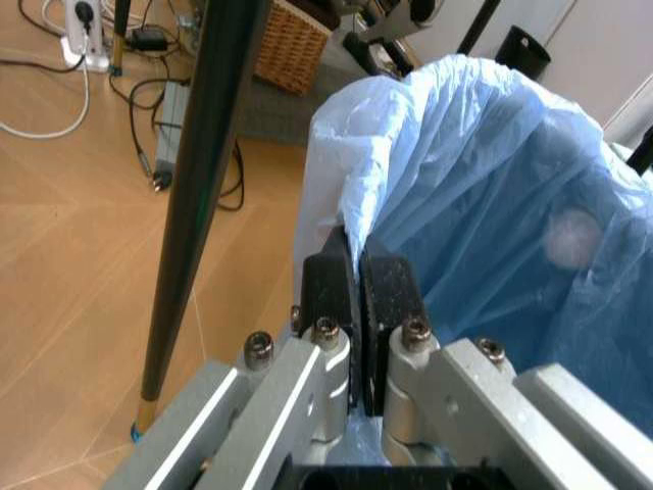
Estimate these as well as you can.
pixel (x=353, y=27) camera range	152 centimetres.
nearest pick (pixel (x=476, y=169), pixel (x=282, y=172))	Pixel (x=476, y=169).
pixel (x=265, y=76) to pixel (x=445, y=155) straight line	92 centimetres.
